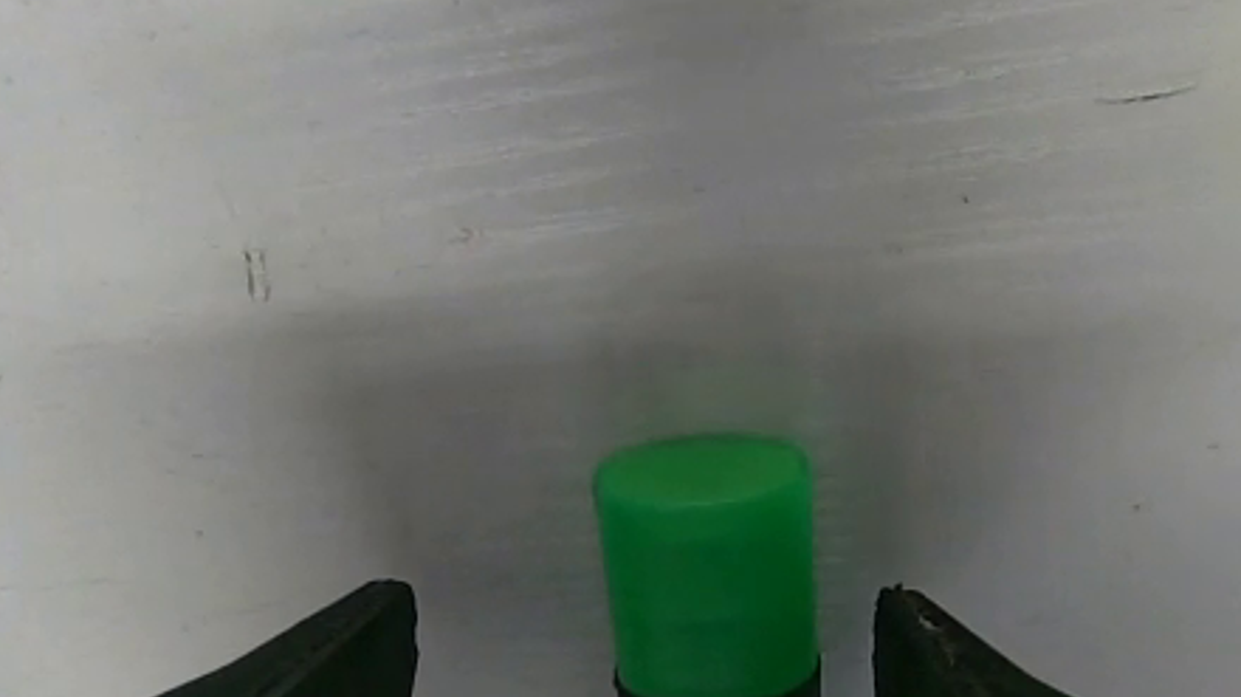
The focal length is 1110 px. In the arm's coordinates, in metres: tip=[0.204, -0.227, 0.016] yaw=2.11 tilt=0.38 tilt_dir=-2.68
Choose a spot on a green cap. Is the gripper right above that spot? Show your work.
Green cap: at (712, 574)
Where the gripper would land: (638, 609)
Offset right in the image ≈ 0.009 m
Offset up in the image ≈ 0.013 m
Image right, in the arm's axes = (cos(yaw), sin(yaw)) = (cos(2.11), sin(2.11)) = (-0.513, 0.858)
Image up, in the arm's axes = (-sin(yaw), cos(yaw)) = (-0.858, -0.513)
Move = offset right × image right + offset up × image up = 0.009 × (-0.513, 0.858) + 0.013 × (-0.858, -0.513) = (-0.016, 0.001) m
Target = tip + move = (0.204, -0.227) + (-0.016, 0.001) = (0.188, -0.226) m
Length of the move = √((-0.016)² + 0.001²) = 0.016 m
Lined up (within 0.02 m)? 0.016 < 0.02, so yes
